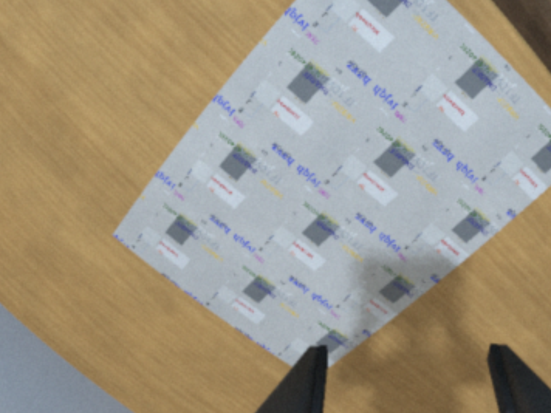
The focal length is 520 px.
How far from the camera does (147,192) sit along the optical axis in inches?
15.22

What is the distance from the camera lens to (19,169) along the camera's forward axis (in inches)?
15.89

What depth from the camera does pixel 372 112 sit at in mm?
325

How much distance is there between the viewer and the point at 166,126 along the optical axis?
0.36 meters

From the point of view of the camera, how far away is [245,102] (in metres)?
0.34

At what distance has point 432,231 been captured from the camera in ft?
1.17

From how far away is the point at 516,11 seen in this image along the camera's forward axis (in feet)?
3.56

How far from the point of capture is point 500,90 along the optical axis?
0.986 feet
